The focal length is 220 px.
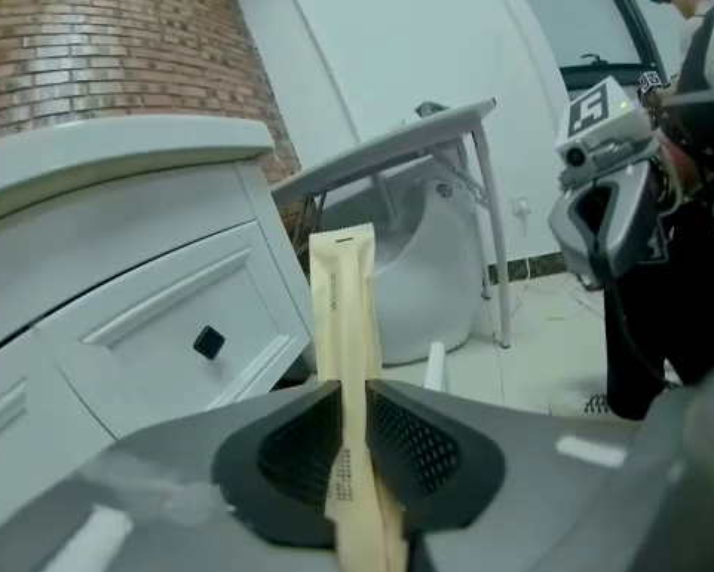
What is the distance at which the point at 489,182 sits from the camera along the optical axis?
1.714 feet

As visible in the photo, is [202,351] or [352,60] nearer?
[202,351]

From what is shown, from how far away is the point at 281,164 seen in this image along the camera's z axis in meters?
1.05

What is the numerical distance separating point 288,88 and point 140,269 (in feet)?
4.56

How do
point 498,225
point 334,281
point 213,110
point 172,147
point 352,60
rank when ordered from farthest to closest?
point 352,60, point 213,110, point 498,225, point 172,147, point 334,281

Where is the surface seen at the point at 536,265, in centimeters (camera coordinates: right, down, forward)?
(87.2, -8.4, 93.3)

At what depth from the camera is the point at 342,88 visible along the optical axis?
89.6 cm

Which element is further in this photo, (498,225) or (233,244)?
(498,225)

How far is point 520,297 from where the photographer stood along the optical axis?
0.90 m

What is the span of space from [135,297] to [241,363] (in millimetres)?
152

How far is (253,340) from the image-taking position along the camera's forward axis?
29.1 cm

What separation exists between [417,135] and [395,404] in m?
0.55

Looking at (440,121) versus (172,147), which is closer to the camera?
(172,147)

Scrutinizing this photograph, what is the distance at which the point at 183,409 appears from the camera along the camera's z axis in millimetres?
188

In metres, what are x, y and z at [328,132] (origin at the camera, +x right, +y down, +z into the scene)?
(-0.146, -0.833, 1.051)

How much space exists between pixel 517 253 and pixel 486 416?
121.4 centimetres

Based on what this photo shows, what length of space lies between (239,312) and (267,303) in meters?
0.05

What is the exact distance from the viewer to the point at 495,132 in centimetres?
79.0

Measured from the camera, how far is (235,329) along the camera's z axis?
26.8 cm

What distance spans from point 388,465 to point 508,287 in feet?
2.37

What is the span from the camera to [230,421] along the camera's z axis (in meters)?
0.06

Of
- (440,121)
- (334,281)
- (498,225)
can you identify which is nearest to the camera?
(334,281)

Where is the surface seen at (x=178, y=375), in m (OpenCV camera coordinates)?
(-0.187, 0.100, 0.192)
